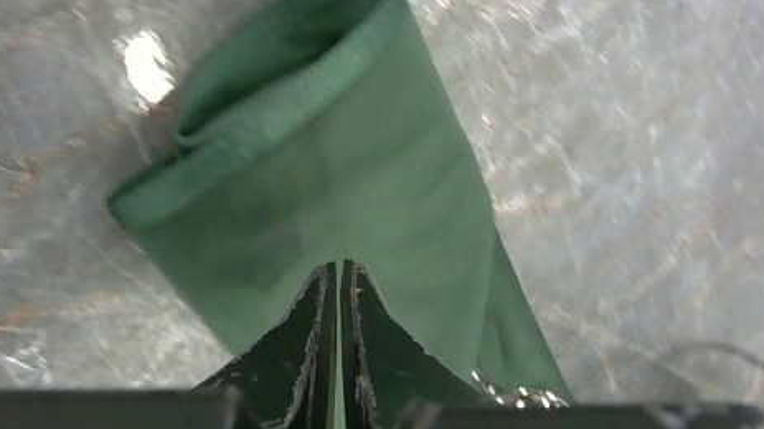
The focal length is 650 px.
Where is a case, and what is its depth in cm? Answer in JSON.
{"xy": [320, 139], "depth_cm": 15.2}
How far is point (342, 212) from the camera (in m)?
0.163
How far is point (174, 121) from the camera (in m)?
0.153
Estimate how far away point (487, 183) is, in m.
0.215
